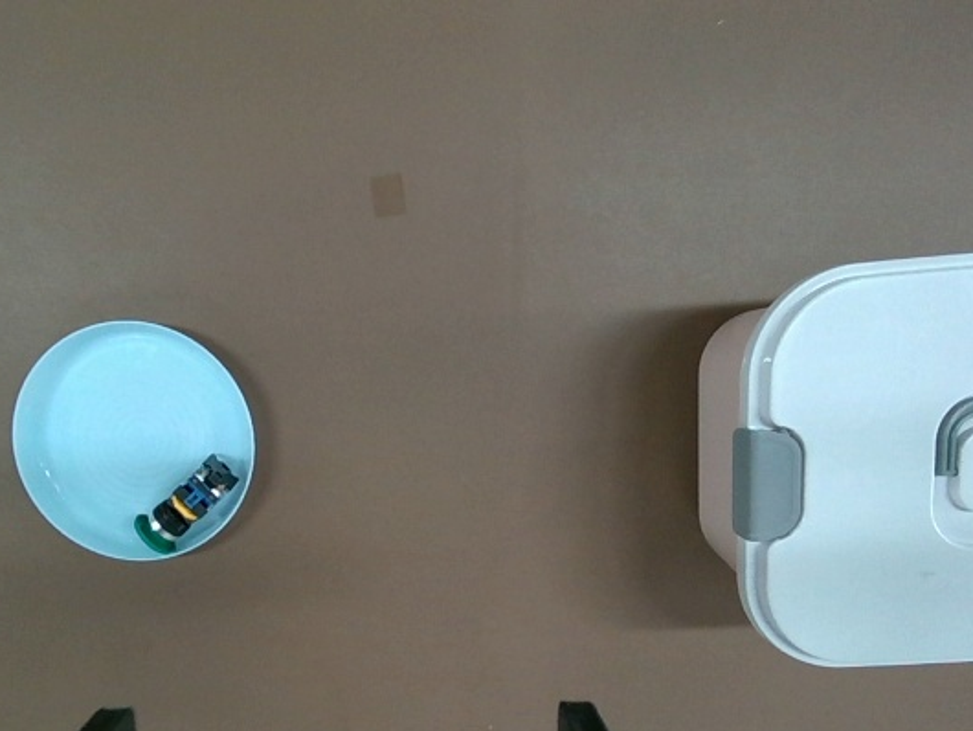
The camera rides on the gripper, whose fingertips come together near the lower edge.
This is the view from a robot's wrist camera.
<question>How far does the light blue plate located at x=127, y=403 sit from the gripper fingertips? Tell me briefly.</question>
<answer>44.7 cm from the fingertips.</answer>
